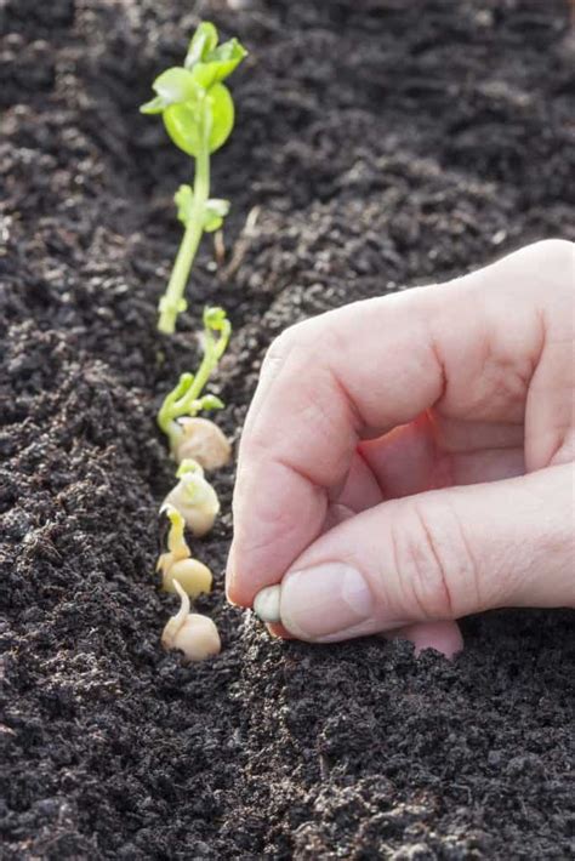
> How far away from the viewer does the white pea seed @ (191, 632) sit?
29 cm
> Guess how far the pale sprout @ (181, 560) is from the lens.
30 cm
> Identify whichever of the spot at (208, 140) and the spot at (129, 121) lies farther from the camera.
the spot at (129, 121)
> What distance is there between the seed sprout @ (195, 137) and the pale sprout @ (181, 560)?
9 cm
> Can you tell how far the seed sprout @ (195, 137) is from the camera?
35 cm
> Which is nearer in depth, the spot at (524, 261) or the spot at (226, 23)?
the spot at (524, 261)
